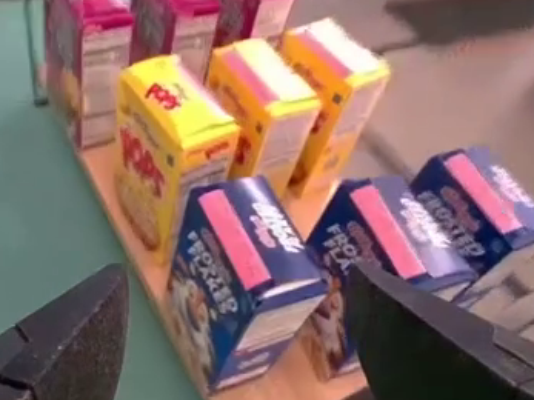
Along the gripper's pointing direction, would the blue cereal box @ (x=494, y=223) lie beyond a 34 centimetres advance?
No.
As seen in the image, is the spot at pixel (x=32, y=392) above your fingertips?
No.
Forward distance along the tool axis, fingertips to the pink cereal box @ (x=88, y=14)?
Approx. 25.8 centimetres.
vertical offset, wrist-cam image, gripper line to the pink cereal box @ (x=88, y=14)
5.7 centimetres up.
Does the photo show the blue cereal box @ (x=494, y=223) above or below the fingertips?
Above.
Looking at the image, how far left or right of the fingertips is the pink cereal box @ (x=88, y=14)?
8.8 centimetres left.
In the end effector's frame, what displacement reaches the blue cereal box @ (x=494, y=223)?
14.9 centimetres right, 5.0 centimetres down, 15.6 centimetres forward.
